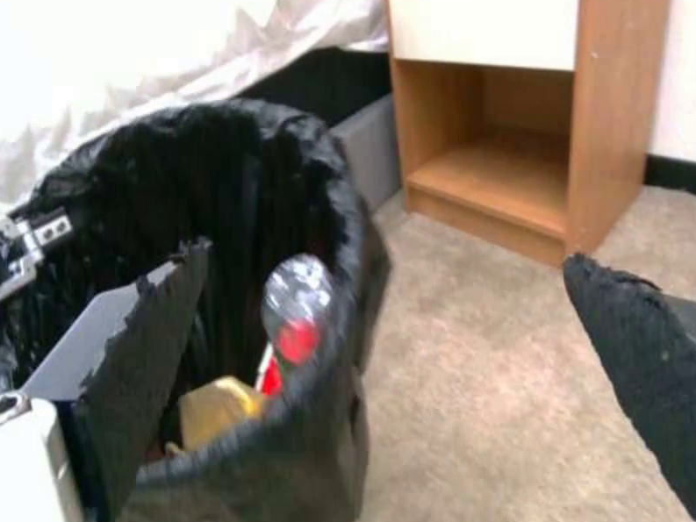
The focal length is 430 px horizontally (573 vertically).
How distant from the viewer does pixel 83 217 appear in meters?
0.350

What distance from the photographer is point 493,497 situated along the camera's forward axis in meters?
0.513

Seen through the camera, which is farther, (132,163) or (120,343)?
(132,163)

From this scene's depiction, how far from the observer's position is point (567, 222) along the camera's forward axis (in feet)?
2.365

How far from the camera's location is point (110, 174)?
36.2cm

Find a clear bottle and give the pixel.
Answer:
[297, 302]

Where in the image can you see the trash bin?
(276,464)

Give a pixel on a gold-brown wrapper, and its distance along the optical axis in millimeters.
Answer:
[215,405], 399 millimeters

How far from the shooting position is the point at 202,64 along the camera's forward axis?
2.213 ft

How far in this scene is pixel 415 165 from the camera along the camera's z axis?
99.2 cm

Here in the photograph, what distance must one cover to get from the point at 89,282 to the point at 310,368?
9.37 inches

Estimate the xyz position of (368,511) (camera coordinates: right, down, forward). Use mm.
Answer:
(25, 236, 535)

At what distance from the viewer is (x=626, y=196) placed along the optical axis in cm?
83.1

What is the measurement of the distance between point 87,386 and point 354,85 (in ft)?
3.055

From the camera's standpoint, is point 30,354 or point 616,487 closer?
point 30,354

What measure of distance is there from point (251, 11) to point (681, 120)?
0.805 m

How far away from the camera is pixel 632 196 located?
2.794 ft

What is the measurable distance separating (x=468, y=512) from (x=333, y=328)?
14.02 inches

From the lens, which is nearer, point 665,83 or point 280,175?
point 280,175

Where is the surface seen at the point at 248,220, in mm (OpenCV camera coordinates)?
(-96, -29, 413)
